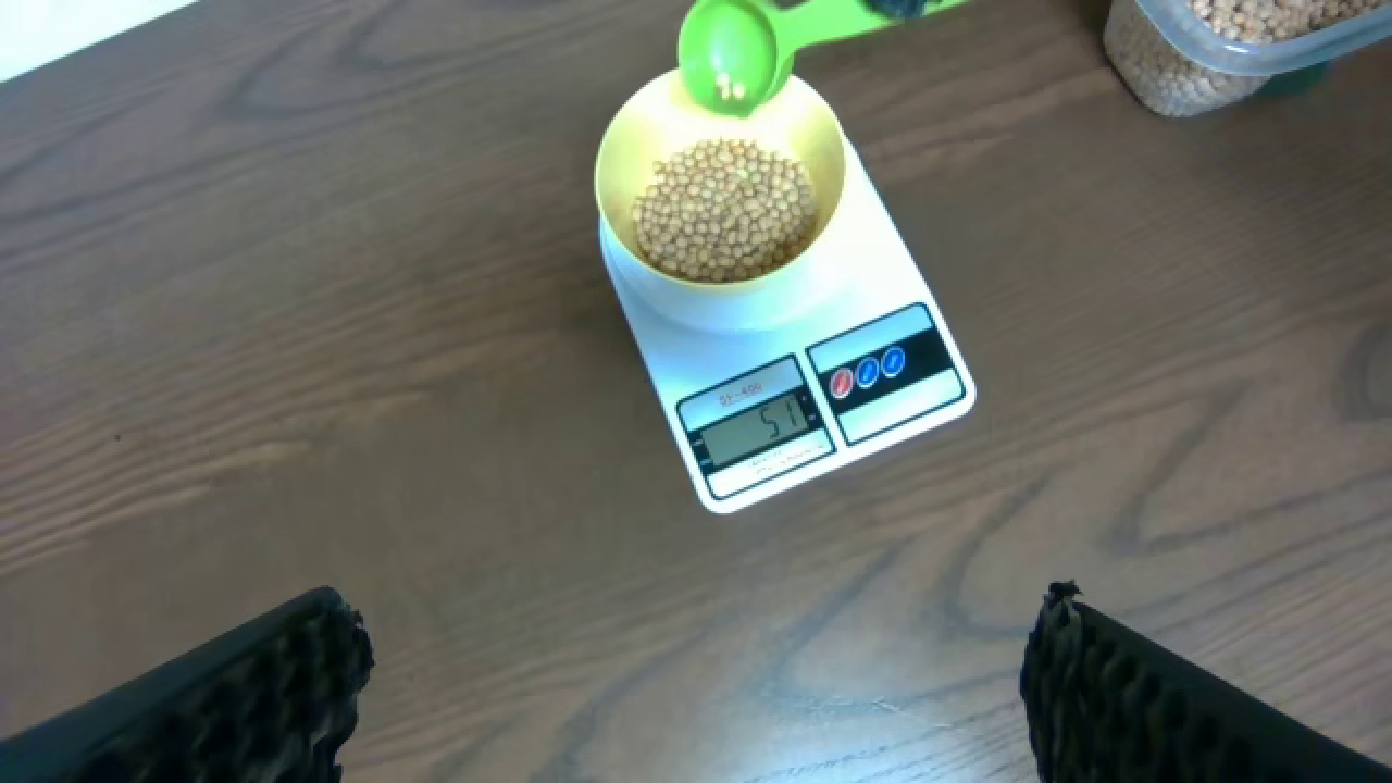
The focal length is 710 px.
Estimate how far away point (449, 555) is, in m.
0.377
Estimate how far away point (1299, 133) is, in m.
0.396
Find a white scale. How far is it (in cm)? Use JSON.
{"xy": [790, 399], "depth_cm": 36.3}
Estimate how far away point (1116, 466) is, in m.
0.358
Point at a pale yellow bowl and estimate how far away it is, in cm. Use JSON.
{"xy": [660, 122], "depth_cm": 36.1}
